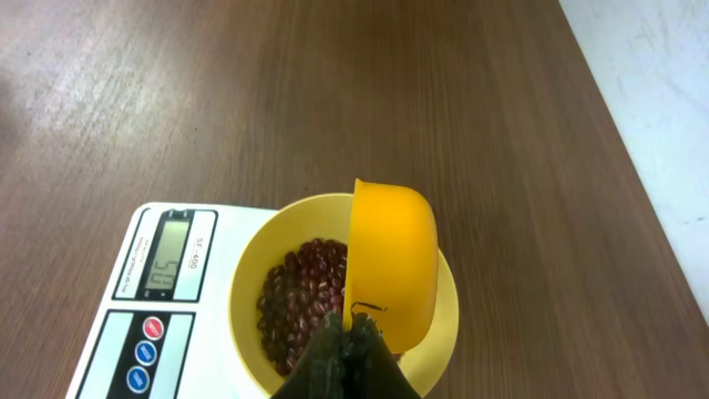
If I drew a straight line from pixel (607, 292) to pixel (297, 37), how long would it be?
A: 40.9cm
B: 12.5cm
C: 18.6cm
D: 27.6cm

A

How far does the camera sit from pixel (216, 26)?
A: 75.1cm
B: 40.2cm

B

What's the z-distance of pixel (297, 37) from the camera?
A: 41.6cm
B: 26.9cm

A

